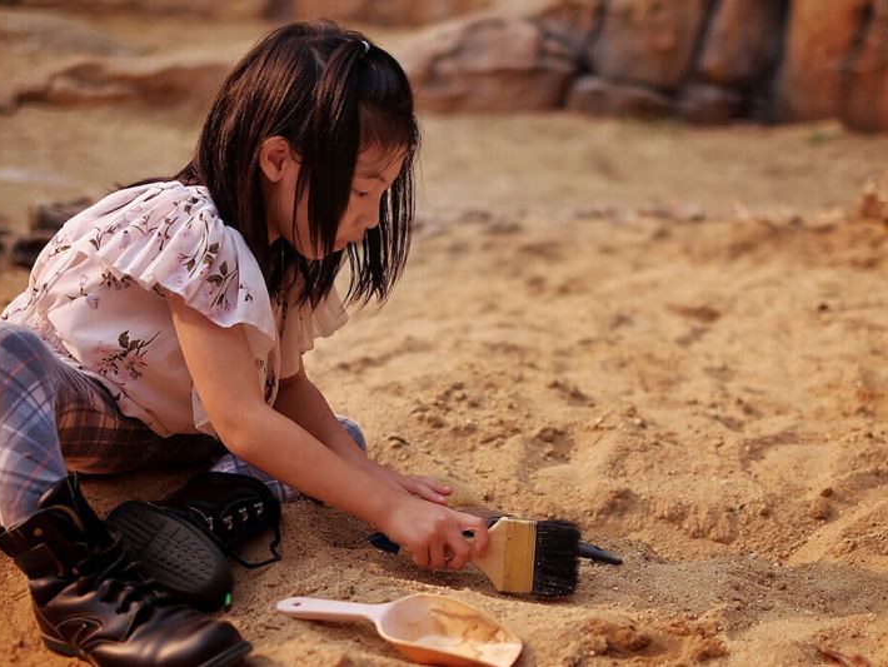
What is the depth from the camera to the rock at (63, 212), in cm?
331.2
